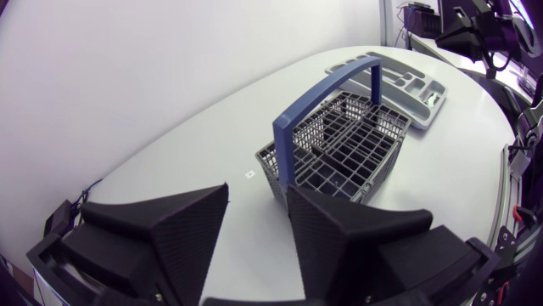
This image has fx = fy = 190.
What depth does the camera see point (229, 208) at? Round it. 0.35 metres
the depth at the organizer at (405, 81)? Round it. 0.44 metres
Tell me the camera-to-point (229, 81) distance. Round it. 0.69 metres
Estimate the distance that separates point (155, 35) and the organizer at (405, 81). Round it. 0.77 metres
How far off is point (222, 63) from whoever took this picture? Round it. 0.64 metres
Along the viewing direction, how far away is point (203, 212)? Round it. 0.07 metres
